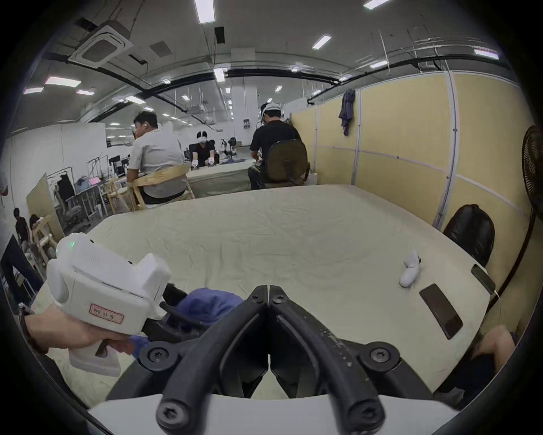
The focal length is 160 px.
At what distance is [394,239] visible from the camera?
46.1cm

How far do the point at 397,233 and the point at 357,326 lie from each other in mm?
428

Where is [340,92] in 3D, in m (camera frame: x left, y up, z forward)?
(-3.435, 6.269, 5.956)

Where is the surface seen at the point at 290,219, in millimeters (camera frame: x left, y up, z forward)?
(-77, -5, 651)

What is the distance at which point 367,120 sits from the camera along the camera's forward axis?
114.6cm

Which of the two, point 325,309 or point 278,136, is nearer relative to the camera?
point 325,309

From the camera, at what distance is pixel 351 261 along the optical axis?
39.9 centimetres

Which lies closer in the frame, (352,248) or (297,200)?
(352,248)

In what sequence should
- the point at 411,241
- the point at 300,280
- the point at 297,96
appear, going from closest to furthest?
the point at 300,280, the point at 411,241, the point at 297,96

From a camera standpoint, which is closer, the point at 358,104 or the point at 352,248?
the point at 352,248

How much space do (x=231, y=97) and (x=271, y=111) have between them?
546.4cm

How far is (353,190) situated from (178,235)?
102.8cm

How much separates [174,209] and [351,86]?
8.471m

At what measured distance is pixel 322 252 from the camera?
449 mm

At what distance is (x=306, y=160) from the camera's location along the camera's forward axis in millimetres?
1432

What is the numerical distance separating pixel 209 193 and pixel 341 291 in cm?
192.6

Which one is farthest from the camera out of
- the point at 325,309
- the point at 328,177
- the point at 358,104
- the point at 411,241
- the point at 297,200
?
the point at 328,177

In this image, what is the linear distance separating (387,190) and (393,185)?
0.244 feet

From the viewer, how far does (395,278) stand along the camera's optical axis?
31.5 centimetres

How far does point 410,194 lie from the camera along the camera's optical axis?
2.856 ft

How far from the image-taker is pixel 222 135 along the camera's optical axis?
6.133 m

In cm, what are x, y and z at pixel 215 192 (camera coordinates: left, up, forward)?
(71.7, 32.0, 194.2)

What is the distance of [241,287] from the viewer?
352mm
